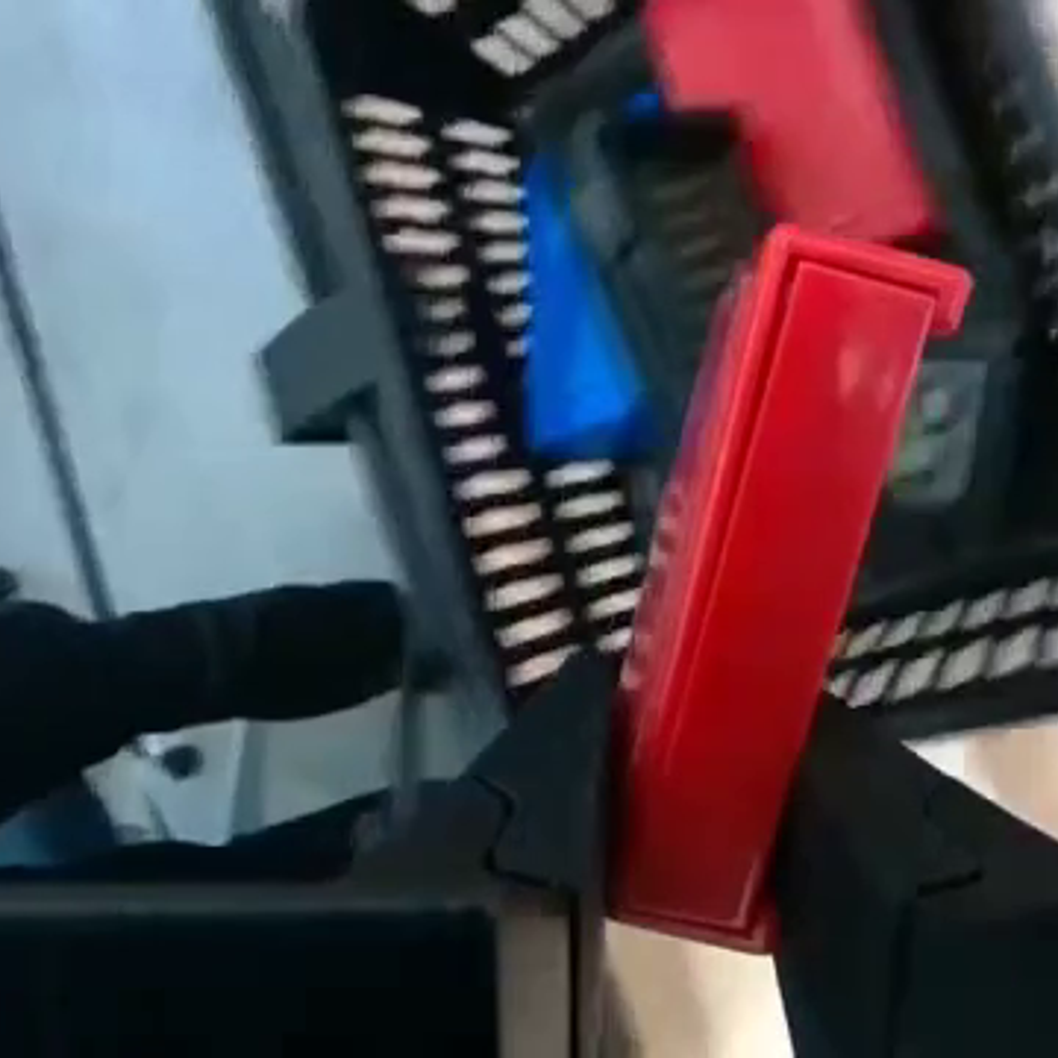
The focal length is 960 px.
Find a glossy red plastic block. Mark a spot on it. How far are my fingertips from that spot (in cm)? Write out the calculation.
Where the fingertips would meet: at (681, 698), depth ≈ 10.9 cm
Glossy red plastic block: at (833, 318), depth ≈ 7.2 cm
Ahead = object depth - fingertip depth = 7.2 - 10.9 = -3.7 cm
Right of the fingertips ≈ 0.8 cm
Down from the fingertips ≈ -3.5 cm
Total distance = √(ahead² + right² + down²) = √((-3.7)² + 0.8² + (-3.5)²) = 5.2 cm
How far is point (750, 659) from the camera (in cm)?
7.8
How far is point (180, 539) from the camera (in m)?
1.540
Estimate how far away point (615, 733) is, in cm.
9.0
